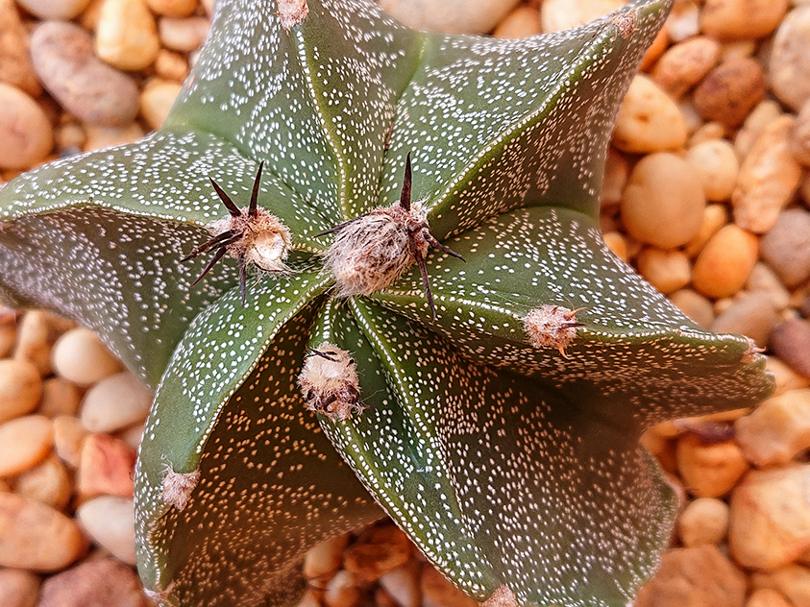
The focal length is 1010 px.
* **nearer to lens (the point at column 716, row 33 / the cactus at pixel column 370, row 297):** cactus at pixel column 370, row 297
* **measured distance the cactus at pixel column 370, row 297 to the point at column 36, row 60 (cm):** 7.1
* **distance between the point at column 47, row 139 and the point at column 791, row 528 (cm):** 10.3
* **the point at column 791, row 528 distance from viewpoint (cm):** 11.6
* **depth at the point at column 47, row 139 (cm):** 13.3
